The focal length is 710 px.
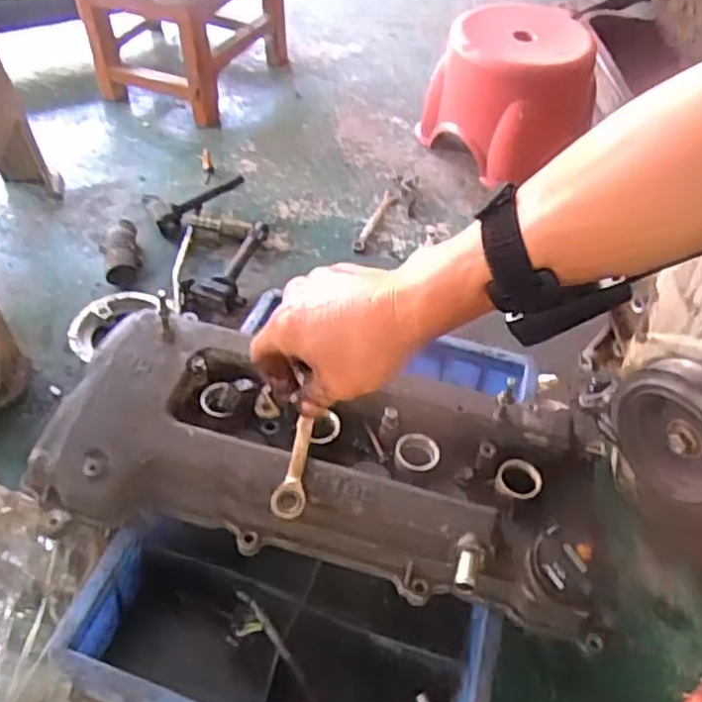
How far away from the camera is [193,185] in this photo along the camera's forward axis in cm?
105.0

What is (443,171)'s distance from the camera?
1.13 metres

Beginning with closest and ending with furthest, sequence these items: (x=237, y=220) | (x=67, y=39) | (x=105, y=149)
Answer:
(x=237, y=220) < (x=105, y=149) < (x=67, y=39)

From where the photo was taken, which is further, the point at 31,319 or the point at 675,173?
the point at 31,319

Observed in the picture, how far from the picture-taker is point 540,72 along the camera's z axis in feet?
3.26

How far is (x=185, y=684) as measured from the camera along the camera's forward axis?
62.9cm

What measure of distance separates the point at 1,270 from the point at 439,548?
64.2 cm

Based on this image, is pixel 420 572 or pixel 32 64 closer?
pixel 420 572

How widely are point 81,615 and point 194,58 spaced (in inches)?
33.76

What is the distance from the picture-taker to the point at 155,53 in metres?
1.36

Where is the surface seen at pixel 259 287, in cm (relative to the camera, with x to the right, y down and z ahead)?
(-12.4, -8.9, 97.3)

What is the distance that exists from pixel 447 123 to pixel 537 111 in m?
0.14

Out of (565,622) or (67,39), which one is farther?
(67,39)

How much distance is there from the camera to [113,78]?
1179 mm

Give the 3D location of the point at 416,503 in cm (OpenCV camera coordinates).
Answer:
(5.2, 11.8, 56.1)

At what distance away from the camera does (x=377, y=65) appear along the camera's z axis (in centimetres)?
128.9

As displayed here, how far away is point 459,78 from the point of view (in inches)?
40.49

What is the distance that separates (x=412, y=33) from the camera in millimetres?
1340

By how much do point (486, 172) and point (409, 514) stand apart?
724mm

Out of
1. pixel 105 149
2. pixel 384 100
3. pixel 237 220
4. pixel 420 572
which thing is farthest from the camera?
pixel 384 100

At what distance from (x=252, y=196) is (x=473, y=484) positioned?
61.6 centimetres

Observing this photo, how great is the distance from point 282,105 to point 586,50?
528 mm

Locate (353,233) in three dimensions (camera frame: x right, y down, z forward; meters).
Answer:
(0.005, -0.178, 1.051)
